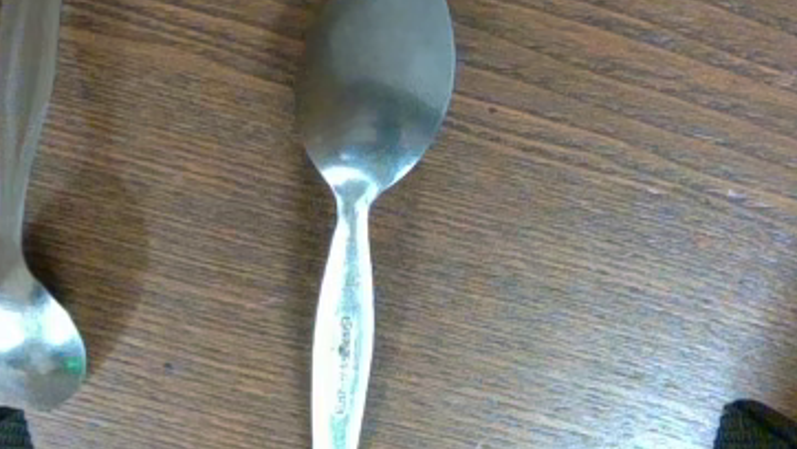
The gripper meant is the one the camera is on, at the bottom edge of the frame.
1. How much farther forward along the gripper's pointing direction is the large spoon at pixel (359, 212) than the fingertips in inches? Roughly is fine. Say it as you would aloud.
Two inches.
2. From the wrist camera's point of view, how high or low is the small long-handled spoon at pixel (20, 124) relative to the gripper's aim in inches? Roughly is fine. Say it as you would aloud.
One inch up.
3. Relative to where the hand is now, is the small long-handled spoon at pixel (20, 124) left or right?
Left.
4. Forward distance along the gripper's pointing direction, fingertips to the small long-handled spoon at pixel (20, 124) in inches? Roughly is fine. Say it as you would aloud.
Two inches.
